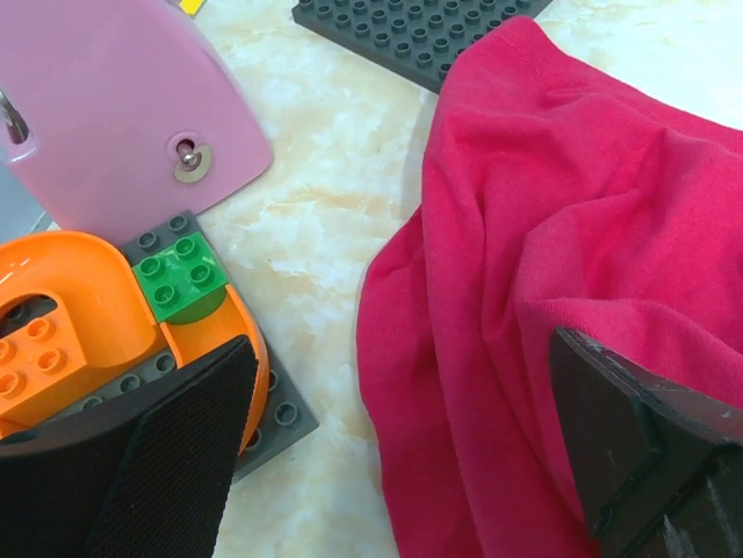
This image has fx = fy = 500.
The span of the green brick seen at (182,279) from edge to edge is 3.1 centimeters.
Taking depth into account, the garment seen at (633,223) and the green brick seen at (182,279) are 19.3 centimeters apart.
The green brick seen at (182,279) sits 20.9 centimeters from the camera.
